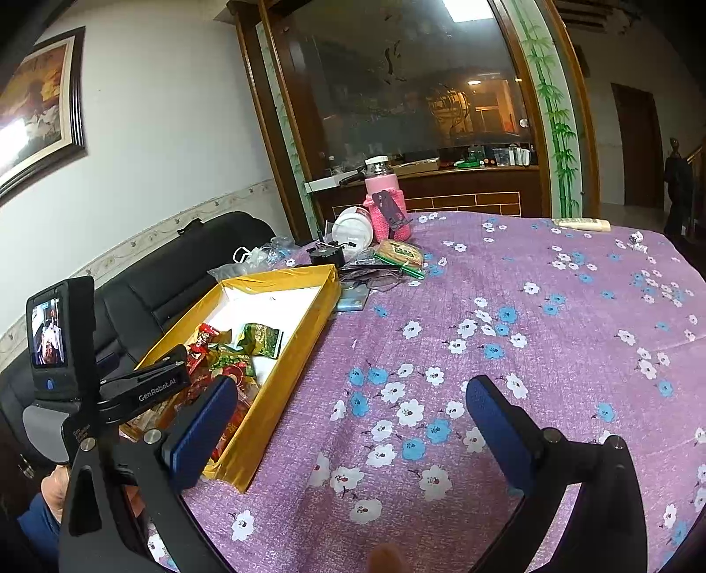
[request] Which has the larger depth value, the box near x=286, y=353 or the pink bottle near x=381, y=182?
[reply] The pink bottle.
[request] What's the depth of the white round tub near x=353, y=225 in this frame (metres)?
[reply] 0.531 m.
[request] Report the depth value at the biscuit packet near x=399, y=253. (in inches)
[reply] 16.8 in.
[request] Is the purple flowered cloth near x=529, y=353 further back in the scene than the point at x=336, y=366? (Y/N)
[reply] N.
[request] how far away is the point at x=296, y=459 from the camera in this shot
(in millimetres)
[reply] 185 mm.
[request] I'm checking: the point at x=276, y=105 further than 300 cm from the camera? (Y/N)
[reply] N.
